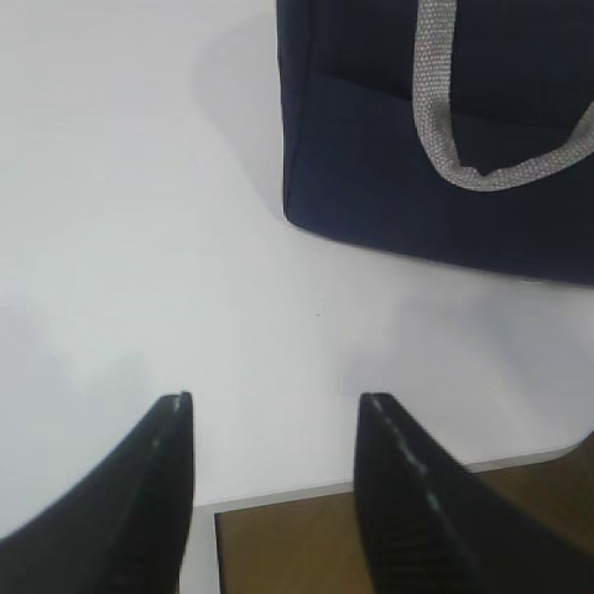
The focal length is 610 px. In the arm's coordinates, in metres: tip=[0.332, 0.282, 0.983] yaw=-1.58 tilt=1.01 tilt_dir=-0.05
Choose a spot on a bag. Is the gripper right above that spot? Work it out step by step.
Bag: pixel (533, 185)
Going straight down, the gripper lands at: (249, 576)
Error right in the picture: about 0.104 m
Error up in the picture: about 0.128 m
Picture right, in the arm's axes = (cos(yaw), sin(yaw)) = (cos(-1.58), sin(-1.58)) = (-0.009, -1.000)
Picture up, in the arm's axes = (-sin(yaw), cos(yaw)) = (1.000, -0.009)
Move = error right * picture right + error up * picture up = 0.104 * (-0.009, -1.000) + 0.128 * (1.000, -0.009) = (0.127, -0.105) m
Goal = tip + move = (0.332, 0.282) + (0.127, -0.105) = (0.459, 0.177) m
Length of the move = sqrt(0.127^2 + (-0.105)^2) = 0.165 m
Lined up (within 0.02 m)? 0.165 >= 0.02, so no
